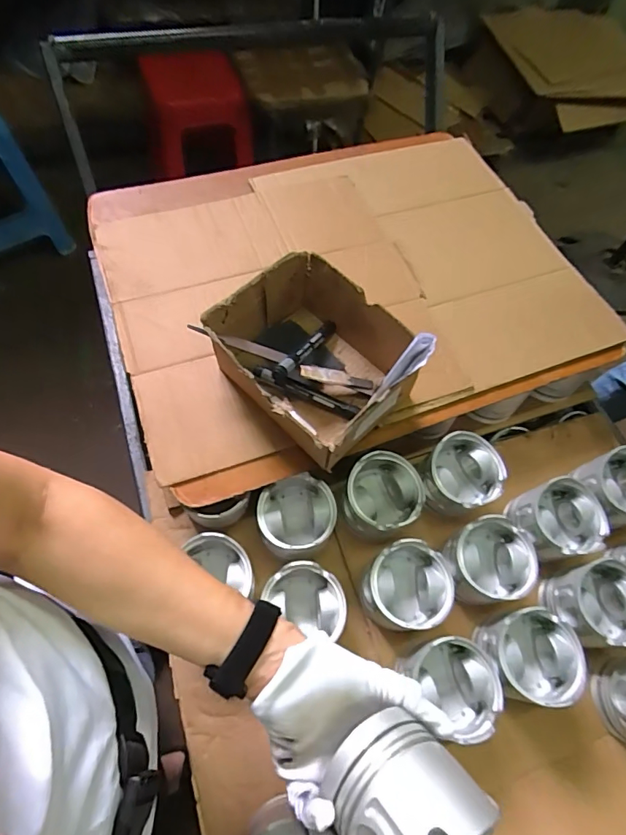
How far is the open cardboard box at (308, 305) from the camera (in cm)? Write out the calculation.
Edge pixels: (238, 288), (380, 423)
Physical size ≈ 23.3 cm
Apparent size = √((380 − 238)² + (423 − 288)²) = 196 px
Focal length ≈ 470 px
Depth = focal length × physical size ÷ apparent size = 470 × 23.3 ÷ 196 = 55.9 cm
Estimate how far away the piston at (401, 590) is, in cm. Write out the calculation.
Edge pixels: (361, 585), (454, 585)
Physical size ≈ 11.0 cm
Apparent size = 454 − 361 = 93 px
Depth = focal length × physical size ÷ apparent size = 470 × 11.0 ÷ 93 = 55.6 cm
